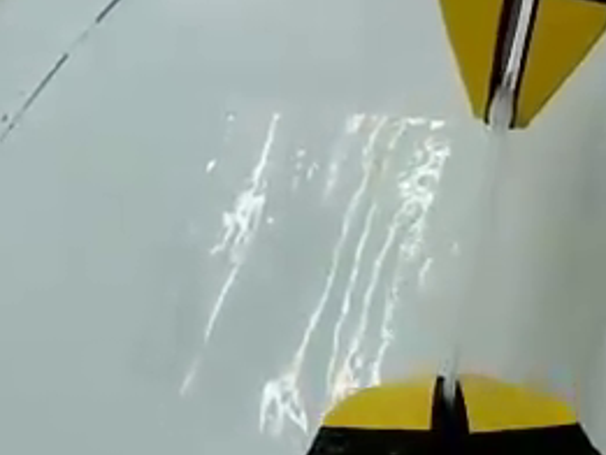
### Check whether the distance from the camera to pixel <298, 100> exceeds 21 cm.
Yep.

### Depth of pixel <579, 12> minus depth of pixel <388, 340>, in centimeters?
-8.4 cm.

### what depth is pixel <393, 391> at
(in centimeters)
10.9 cm.

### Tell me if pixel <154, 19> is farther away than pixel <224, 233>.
Yep.

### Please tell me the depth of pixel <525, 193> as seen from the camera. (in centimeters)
20.1 cm.

